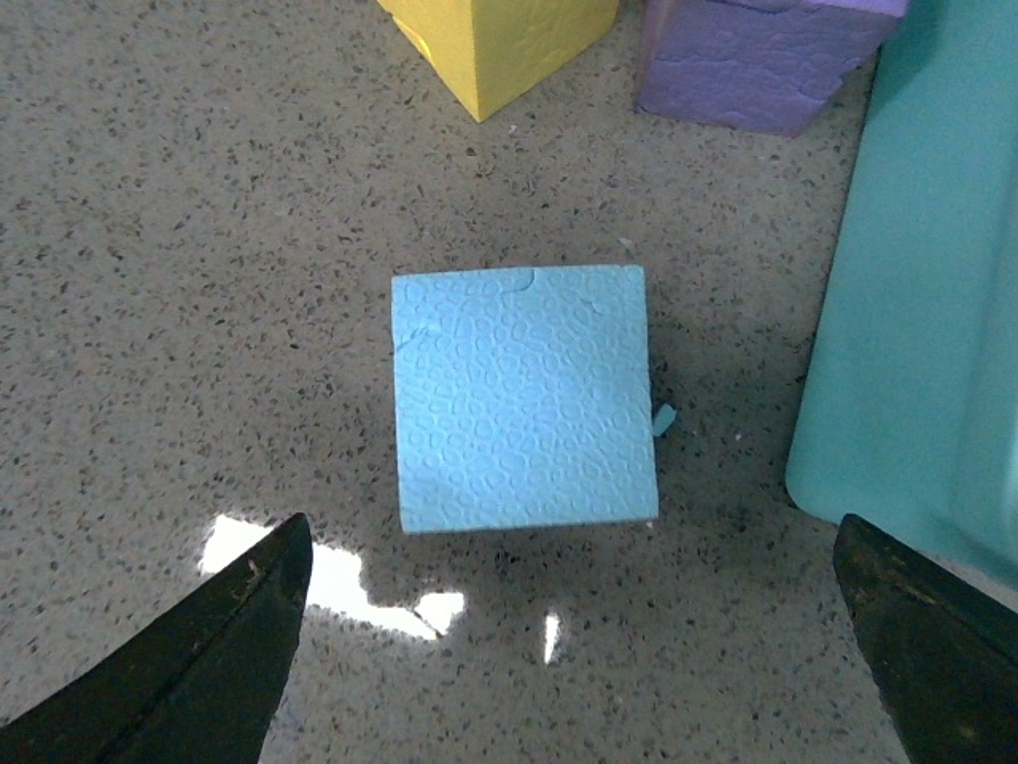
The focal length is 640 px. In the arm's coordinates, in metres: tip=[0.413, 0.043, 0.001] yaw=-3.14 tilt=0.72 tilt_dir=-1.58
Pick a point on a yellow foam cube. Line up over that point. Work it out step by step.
Yellow foam cube: at (493, 48)
Spot straight below the gripper: (543, 527)
Error right in the picture: about -0.014 m
Error up in the picture: about 0.128 m
Picture right, in the arm's axes = (cos(yaw), sin(yaw)) = (cos(-3.14), sin(-3.14)) = (-1.000, -0.002)
Picture up, in the arm's axes = (-sin(yaw), cos(yaw)) = (0.002, -1.000)
Move = error right * picture right + error up * picture up = -0.014 * (-1.000, -0.002) + 0.128 * (0.002, -1.000) = (0.014, -0.128) m
Goal = tip + move = (0.413, 0.043) + (0.014, -0.128) = (0.427, -0.085) m
Length of the move = sqrt(0.014^2 + (-0.128)^2) = 0.129 m
Lined up before moving (within 0.02 m)? 0.129 >= 0.02, so no
